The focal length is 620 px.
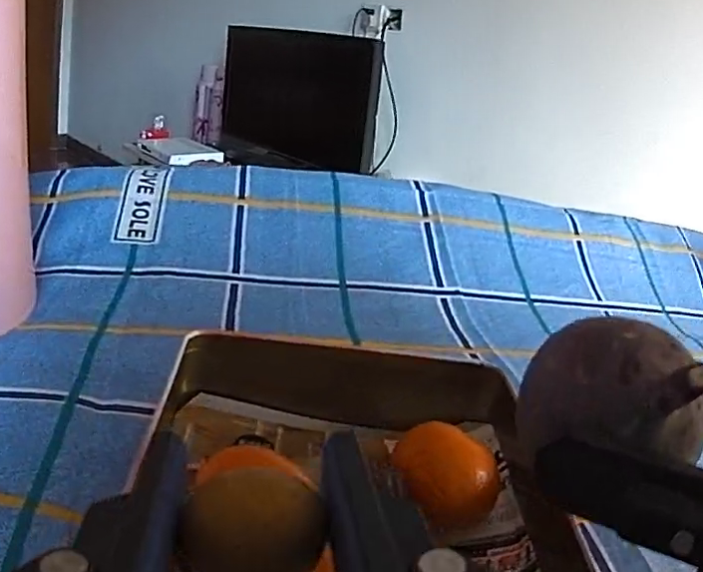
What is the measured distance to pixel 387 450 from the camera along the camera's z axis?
27.9 cm

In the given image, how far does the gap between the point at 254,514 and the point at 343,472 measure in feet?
0.056

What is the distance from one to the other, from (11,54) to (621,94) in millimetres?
1369

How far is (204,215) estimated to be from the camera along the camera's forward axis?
1.507 feet

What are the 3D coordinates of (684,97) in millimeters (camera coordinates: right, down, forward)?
(775, -422, 1198)

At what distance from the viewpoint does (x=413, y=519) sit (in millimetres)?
93

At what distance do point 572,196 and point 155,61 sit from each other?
7.723ft

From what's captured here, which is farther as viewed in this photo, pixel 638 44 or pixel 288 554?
pixel 638 44

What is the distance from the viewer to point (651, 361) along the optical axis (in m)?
0.121

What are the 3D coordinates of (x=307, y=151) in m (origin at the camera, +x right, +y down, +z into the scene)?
(-0.134, -0.430, 1.916)

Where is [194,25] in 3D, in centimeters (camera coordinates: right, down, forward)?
(-69.8, -122.6, 260.4)

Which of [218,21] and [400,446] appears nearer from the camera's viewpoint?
[400,446]

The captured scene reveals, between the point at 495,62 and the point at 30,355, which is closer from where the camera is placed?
the point at 30,355

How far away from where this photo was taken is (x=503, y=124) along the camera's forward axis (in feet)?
5.171

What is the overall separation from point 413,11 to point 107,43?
246.9 centimetres

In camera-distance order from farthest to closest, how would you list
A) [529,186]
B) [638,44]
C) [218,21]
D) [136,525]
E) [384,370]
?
1. [218,21]
2. [529,186]
3. [638,44]
4. [384,370]
5. [136,525]

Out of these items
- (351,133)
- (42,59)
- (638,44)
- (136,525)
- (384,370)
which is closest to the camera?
(136,525)

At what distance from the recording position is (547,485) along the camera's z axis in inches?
4.90

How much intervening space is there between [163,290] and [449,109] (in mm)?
1451

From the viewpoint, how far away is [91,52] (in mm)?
3563

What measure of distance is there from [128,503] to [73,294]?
0.323 metres

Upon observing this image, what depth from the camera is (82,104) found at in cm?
380.4

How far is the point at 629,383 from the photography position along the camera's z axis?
12.0cm
